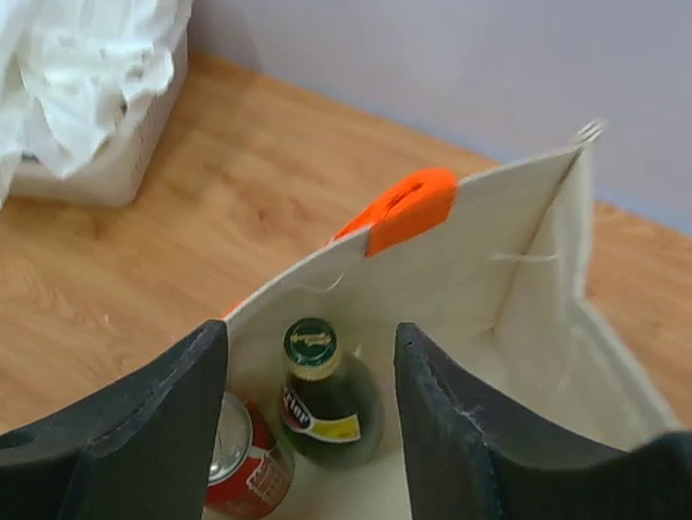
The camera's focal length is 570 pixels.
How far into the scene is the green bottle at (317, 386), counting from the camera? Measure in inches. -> Looks like 11.6 inches.
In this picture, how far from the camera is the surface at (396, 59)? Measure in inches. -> The depth is 20.2 inches.
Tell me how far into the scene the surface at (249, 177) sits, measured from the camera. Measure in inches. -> Roughly 21.9 inches.
